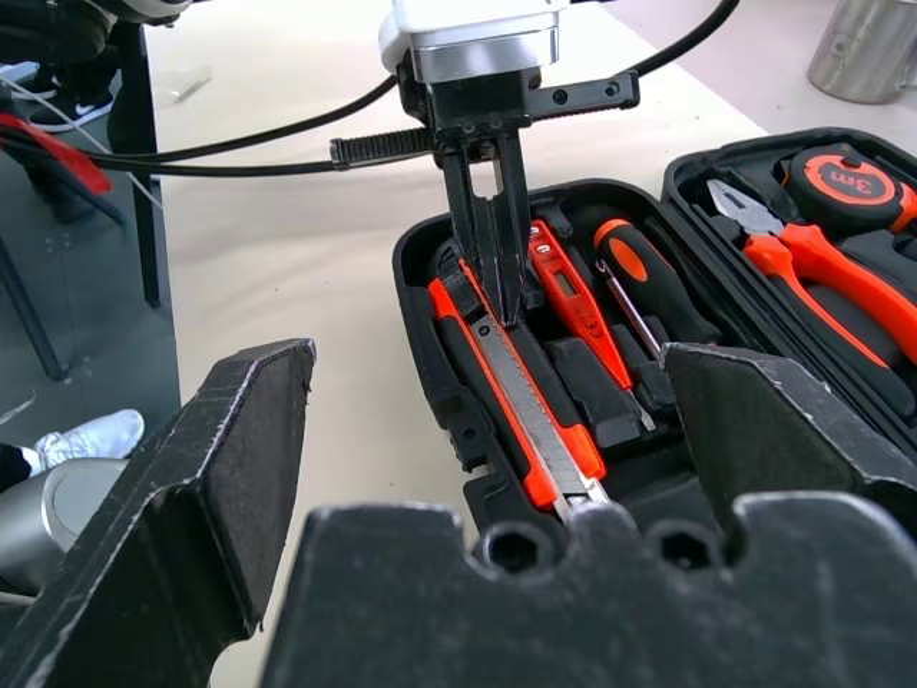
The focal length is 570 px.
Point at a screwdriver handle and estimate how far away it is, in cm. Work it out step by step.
Pixel: (645, 273)
Edge pixels: (635, 302), (675, 271)
Size in pixels = √((675 − 635)² + (302 − 271)²) = 51 px
Physical size ≈ 2.3 cm
Depth = focal length × physical size / size in pixels = 570 × 2.3 / 51 = 25.7 cm
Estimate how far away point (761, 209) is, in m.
0.29
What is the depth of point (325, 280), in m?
0.30
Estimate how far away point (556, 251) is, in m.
0.28
